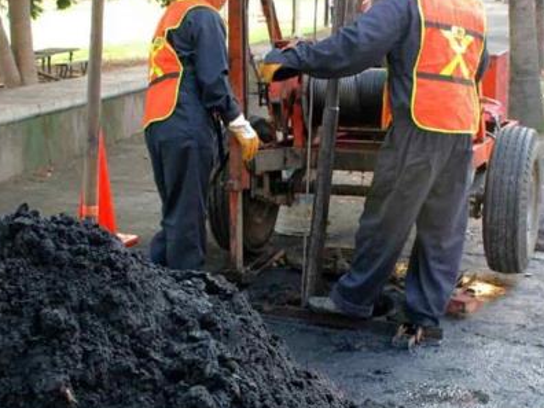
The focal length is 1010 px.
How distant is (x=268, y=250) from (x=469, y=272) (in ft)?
4.22

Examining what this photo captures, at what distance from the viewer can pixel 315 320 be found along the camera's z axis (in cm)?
526

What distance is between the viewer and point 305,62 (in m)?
4.58

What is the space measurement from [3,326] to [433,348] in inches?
107

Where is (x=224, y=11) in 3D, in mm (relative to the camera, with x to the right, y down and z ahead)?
(-267, -1097, 5785)

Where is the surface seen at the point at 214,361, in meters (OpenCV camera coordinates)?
(-0.16, 0.44, 2.81)

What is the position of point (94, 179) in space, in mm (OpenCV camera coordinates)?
(-840, -117, 4846)

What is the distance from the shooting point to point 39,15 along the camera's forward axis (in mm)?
19049

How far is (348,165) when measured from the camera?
557 cm

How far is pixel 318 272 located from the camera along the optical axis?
5444 mm

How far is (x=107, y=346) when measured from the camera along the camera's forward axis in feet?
9.10

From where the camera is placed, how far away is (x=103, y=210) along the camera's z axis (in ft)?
19.2

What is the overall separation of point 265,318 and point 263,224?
1.24 m

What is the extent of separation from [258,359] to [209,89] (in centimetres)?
221

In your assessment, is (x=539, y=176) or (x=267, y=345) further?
(x=539, y=176)

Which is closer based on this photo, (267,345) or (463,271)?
(267,345)

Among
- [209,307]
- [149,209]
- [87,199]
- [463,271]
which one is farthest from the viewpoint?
[149,209]

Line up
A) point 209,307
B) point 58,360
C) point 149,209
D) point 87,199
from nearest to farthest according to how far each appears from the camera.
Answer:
point 58,360 < point 209,307 < point 87,199 < point 149,209

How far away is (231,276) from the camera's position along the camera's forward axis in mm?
5830

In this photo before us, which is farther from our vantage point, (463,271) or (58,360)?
(463,271)

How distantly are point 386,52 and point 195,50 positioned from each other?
3.24 ft

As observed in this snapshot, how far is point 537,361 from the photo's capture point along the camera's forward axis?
15.7ft

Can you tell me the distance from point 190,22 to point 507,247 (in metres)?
2.20
